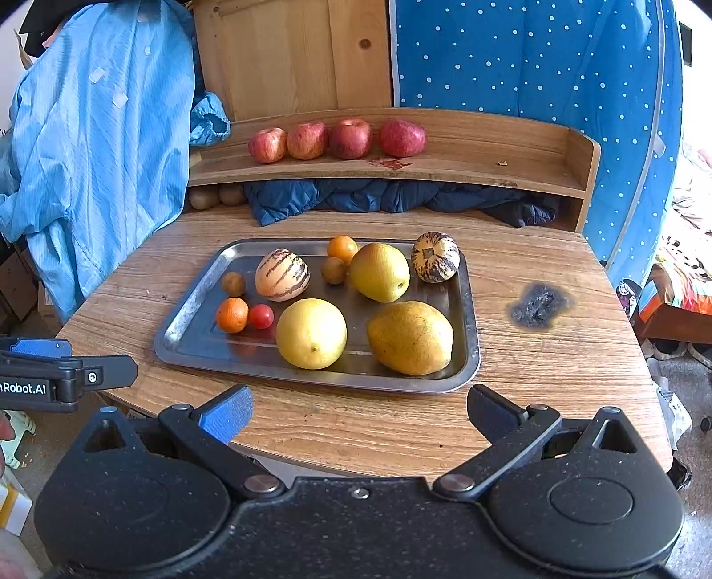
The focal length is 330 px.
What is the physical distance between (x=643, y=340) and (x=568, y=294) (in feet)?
3.422

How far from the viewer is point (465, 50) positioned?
1.169 ft

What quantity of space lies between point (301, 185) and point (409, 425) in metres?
0.371

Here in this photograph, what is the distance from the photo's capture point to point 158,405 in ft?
0.810

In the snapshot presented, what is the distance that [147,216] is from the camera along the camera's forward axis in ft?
1.550

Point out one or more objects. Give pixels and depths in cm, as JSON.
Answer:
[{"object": "tray", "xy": [187, 330], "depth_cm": 31.5}, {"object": "yellow-green mango", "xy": [410, 338], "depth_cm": 23.2}, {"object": "red cherry tomato", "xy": [261, 316], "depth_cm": 30.0}, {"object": "small orange", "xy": [232, 315], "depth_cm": 29.2}, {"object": "striped pale melon", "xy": [281, 274], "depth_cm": 30.7}]

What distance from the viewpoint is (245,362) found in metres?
0.281

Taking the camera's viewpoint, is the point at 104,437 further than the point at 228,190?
No

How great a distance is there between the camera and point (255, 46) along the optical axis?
0.419 metres

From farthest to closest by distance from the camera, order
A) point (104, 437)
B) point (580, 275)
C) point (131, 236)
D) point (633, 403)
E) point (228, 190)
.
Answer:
1. point (228, 190)
2. point (131, 236)
3. point (580, 275)
4. point (633, 403)
5. point (104, 437)

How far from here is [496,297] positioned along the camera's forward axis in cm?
31.8

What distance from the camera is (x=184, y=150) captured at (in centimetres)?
45.9

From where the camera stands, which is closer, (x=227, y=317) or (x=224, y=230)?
(x=227, y=317)

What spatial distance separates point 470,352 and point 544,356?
7.4 cm

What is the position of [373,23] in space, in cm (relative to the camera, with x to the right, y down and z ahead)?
(1.9, -42.5, 36.4)

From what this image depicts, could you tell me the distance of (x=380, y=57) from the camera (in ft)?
1.322

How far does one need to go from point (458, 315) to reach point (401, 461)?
5.64 inches

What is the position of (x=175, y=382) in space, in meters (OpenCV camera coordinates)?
(-0.168, 0.069, 0.265)
